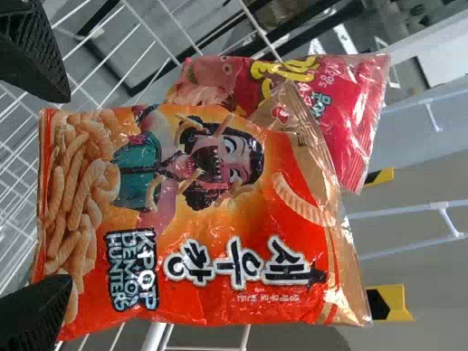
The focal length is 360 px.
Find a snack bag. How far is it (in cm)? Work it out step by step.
Location: (195, 215)
Opposite edges: (38, 218), (341, 203)
Span in pixels = sqrt((341 - 38)**2 + (218 - 203)**2) = 303 px
Real span ~ 20.4 cm
Depth = focal length * real span / span in pixels = 360 * 20.4 / 303 = 24.2 cm
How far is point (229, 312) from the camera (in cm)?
22.4
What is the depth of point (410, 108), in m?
1.480
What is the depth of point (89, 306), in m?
0.225
